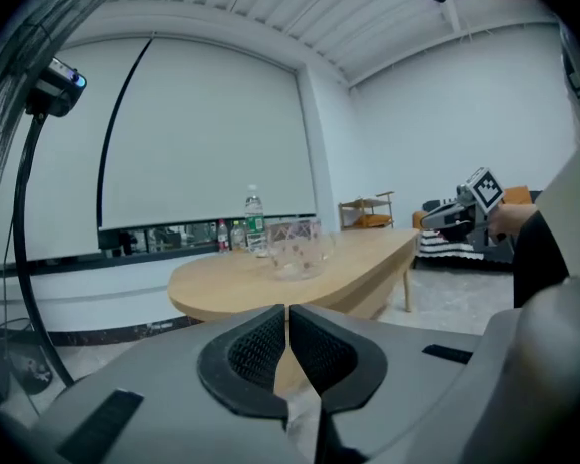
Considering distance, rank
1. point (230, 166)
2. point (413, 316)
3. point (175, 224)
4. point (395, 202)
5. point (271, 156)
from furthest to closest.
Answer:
1. point (395, 202)
2. point (271, 156)
3. point (230, 166)
4. point (175, 224)
5. point (413, 316)

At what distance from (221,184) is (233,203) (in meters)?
0.16

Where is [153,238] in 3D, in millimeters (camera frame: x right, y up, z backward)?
(-916, -43, -804)

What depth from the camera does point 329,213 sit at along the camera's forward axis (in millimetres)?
1440

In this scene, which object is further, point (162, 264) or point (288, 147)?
point (288, 147)

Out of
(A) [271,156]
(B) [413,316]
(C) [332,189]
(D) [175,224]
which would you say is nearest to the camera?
(B) [413,316]

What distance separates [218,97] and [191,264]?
135.4 cm

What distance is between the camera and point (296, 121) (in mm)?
1422

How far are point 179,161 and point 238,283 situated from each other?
1.02 metres

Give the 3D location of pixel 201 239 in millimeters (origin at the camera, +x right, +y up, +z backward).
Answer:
(-649, -53, -1014)

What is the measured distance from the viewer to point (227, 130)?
3.258 feet

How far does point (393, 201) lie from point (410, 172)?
434 millimetres

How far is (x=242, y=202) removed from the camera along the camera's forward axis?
1.08 m

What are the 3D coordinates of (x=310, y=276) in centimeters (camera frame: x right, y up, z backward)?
(2.9, -6.4, -21.3)

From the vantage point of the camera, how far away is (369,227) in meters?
1.26

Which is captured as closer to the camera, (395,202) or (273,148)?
(273,148)

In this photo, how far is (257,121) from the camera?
115.1 centimetres

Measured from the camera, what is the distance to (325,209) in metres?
1.46

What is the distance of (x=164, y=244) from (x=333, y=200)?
4.709 ft

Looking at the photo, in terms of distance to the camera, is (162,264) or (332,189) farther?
(332,189)

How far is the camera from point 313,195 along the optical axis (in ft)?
4.99

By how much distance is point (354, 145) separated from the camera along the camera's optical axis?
1.71 metres

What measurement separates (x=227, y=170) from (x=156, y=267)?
2.594 ft
